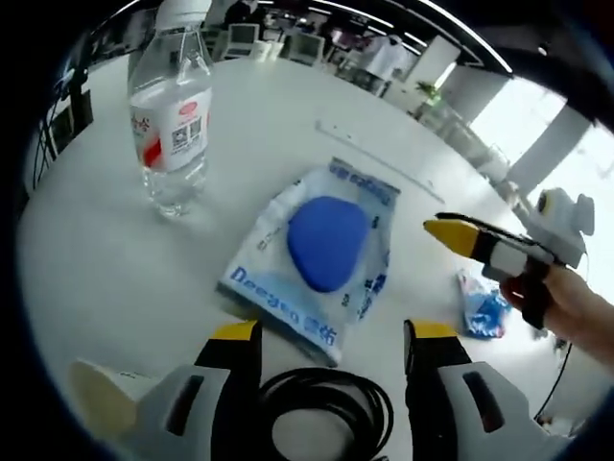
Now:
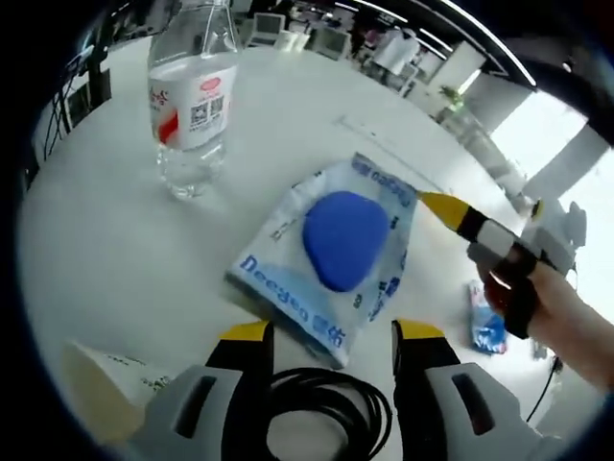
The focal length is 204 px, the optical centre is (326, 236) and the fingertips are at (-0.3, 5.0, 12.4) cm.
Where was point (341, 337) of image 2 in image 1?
[332, 336]
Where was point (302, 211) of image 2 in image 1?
[285, 220]
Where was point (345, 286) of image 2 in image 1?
[332, 287]
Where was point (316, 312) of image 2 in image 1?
[306, 314]
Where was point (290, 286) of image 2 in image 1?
[279, 292]
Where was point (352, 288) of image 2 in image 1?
[338, 288]
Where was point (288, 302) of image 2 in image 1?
[278, 306]
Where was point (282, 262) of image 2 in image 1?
[269, 270]
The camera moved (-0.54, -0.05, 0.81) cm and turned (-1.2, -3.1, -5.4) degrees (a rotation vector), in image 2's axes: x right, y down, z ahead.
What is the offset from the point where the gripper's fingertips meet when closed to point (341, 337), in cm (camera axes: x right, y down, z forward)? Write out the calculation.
Same point in image 1: (332, 336)
Lens distortion: small
With the camera's turn undone = (332, 336) rotated by (1.2, 3.1, 5.4) degrees = (334, 332)
Parallax in x = 334 - 341 = -7 px, too small to triangulate
Depth ≈ 13.6 cm
Right of the camera ≈ 1.0 cm
Down from the camera ≈ 7.4 cm
Offset = (right, down, depth) - fingertips = (1.0, 7.4, 13.6) - (-0.3, 5.0, 12.4) = (1.3, 2.4, 1.2) cm
Between the fingers? no
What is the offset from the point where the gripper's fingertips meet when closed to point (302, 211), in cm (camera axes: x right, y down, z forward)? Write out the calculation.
Same point in image 1: (285, 220)
Lens distortion: small
With the camera's turn undone = (285, 220) rotated by (1.2, 3.1, 5.4) degrees = (298, 213)
Parallax in x = 298 - 302 = -4 px, too small to triangulate
Depth ≈ 17.7 cm
Right of the camera = (x - centre x) · depth / focal length = (302 - 326) · 17.7 / 204 = -2.1 cm
Down from the camera = (y - centre y) · depth / focal length = (211 - 236) · 17.7 / 204 = -2.2 cm
Offset = (right, down, depth) - fingertips = (-2.1, -2.2, 17.7) - (-0.3, 5.0, 12.4) = (-1.8, -7.2, 5.3) cm
Between the fingers? no
